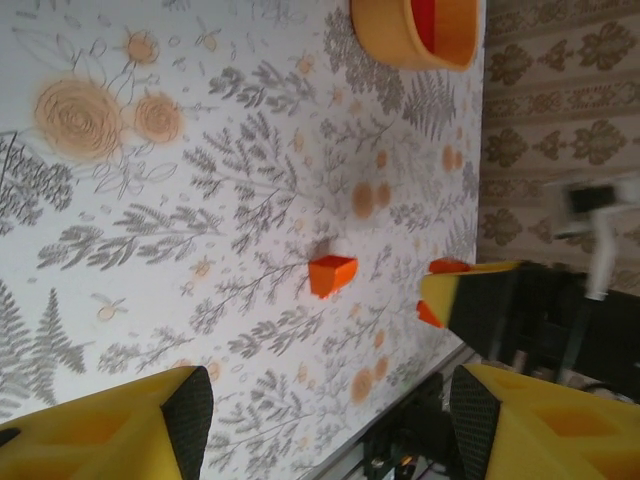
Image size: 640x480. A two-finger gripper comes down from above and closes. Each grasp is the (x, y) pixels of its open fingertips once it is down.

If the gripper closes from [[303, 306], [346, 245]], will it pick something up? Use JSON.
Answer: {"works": true}

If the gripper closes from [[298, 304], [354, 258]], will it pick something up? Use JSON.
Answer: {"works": true}

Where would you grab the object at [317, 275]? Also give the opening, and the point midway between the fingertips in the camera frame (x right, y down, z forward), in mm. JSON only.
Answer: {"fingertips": [[300, 289], [348, 251]], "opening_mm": 71, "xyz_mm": [3, 26, 350]}

